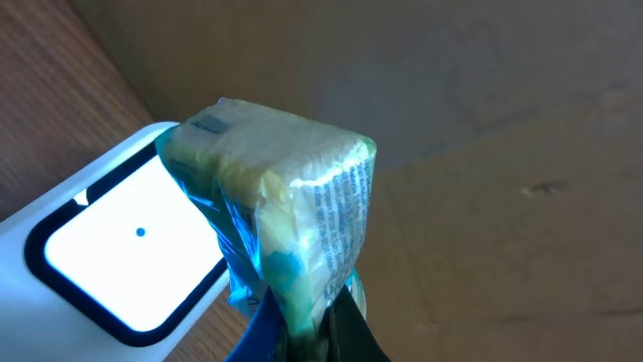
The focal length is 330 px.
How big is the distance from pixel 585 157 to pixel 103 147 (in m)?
0.293

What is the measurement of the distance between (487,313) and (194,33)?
292 mm

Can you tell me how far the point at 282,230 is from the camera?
6.3 cm

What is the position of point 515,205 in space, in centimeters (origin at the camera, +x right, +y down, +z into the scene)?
(12.0, 1.6, 19.7)

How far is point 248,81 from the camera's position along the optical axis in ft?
0.734

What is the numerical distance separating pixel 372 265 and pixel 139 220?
0.175 meters

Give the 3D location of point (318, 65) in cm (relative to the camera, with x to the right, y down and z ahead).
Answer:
(0.0, -7.0, 20.1)

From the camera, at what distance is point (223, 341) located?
244 millimetres

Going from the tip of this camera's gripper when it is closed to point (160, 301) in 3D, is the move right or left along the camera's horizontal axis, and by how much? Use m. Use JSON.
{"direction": "left", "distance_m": 0.074}

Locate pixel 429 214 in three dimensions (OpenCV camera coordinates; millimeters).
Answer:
(75, 24, 222)

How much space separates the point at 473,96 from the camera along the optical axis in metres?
0.177

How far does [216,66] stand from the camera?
22.5 centimetres

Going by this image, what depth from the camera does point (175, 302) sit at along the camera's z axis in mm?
157

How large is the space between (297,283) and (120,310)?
0.382ft

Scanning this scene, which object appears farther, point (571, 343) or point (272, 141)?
point (571, 343)

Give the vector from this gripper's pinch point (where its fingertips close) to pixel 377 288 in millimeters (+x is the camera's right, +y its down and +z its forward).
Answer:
(49, 55, 176)

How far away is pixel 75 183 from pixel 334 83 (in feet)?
0.474

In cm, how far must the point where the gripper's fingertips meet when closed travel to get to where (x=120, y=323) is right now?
10.0

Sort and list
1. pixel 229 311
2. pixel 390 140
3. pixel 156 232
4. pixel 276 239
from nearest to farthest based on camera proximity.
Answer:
pixel 276 239 < pixel 156 232 < pixel 390 140 < pixel 229 311

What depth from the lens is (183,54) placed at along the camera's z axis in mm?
228

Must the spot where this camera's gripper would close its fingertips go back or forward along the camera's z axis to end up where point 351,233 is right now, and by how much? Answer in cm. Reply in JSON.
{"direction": "back", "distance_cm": 1.9}

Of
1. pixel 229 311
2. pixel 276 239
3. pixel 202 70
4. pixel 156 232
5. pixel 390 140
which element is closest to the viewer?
pixel 276 239

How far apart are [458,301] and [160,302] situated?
208mm

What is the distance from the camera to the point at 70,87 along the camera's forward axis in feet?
0.713

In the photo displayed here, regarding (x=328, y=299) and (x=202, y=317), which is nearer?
(x=328, y=299)

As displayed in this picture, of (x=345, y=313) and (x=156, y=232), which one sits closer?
(x=345, y=313)

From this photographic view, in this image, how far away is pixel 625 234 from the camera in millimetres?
182
